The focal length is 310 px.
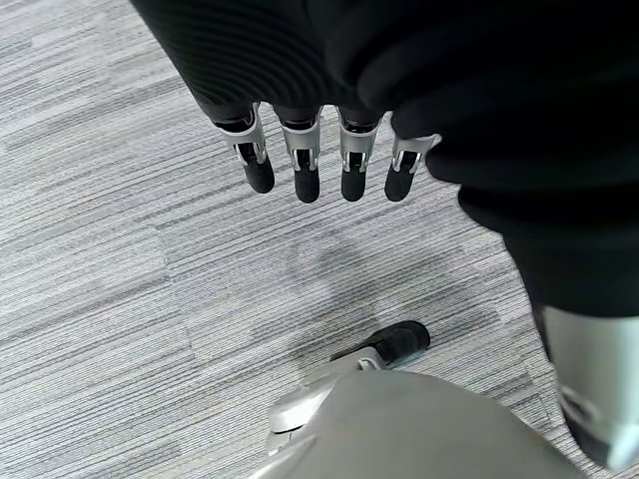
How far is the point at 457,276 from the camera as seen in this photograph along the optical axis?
1.769ft

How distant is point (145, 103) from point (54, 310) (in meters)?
0.41

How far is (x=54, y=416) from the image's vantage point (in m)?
0.51

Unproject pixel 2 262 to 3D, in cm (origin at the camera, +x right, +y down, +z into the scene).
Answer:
(-58.0, 0.9, 55.4)

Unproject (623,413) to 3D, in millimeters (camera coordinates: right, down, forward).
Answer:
(83, 44, 87)

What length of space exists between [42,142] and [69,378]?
444 mm

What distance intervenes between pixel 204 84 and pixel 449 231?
53.5cm

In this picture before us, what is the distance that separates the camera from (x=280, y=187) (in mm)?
573

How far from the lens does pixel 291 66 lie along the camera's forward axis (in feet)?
0.24

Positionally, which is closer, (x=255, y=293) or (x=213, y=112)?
(x=213, y=112)

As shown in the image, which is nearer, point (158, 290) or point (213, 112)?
point (213, 112)

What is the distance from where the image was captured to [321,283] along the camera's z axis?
0.54m

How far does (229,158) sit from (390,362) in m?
0.46

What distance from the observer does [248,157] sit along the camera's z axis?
15.1cm

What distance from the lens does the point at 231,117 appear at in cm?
10.8

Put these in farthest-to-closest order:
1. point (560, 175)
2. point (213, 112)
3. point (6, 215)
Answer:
point (6, 215), point (213, 112), point (560, 175)

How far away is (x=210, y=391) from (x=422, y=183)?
20.34 inches

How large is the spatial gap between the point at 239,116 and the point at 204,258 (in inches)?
18.93

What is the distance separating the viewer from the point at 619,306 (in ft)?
0.23

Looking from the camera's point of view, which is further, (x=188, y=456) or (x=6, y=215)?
(x=6, y=215)

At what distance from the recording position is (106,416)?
50.9cm

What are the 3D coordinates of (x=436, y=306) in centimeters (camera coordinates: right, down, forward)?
(18.7, 8.3, 52.9)

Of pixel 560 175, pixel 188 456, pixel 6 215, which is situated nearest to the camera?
pixel 560 175
